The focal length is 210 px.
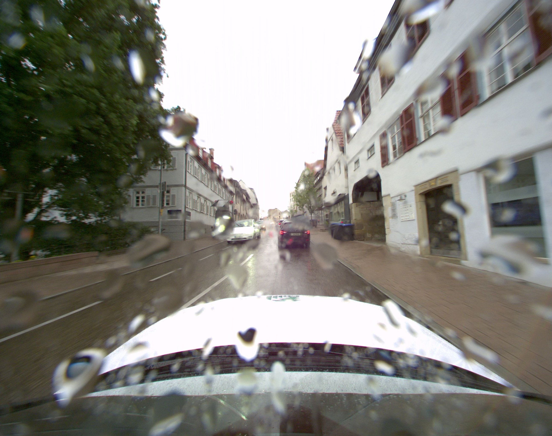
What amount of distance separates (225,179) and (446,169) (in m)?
30.5

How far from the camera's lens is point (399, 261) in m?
6.46

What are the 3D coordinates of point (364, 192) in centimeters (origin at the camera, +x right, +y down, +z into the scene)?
(577, -160, 1406)

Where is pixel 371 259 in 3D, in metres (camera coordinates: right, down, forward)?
(3.13, 1.43, 7.03)

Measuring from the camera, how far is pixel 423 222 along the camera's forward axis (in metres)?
7.11

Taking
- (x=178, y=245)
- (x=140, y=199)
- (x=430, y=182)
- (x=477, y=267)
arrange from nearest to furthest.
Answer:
(x=477, y=267)
(x=430, y=182)
(x=178, y=245)
(x=140, y=199)

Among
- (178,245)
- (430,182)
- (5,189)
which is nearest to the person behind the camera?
(430,182)

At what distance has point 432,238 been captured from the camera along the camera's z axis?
6.90 metres

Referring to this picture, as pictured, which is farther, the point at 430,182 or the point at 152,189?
the point at 152,189

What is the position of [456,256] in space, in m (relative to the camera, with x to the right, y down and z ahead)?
(5.13, 1.13, 5.99)

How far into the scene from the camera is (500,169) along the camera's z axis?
208 inches

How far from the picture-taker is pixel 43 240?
889cm

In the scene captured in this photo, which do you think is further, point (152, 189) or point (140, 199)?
point (140, 199)

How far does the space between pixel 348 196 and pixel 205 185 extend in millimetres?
14302

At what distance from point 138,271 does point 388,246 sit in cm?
998

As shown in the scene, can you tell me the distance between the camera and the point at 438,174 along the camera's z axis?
6.23 meters

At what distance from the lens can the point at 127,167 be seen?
9400 millimetres

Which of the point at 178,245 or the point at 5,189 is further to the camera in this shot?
the point at 178,245

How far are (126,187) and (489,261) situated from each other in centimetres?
1547

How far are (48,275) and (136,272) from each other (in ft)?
7.23

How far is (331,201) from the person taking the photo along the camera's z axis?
17.5 m

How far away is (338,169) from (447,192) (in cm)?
1044

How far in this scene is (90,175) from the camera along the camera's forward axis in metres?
10.0
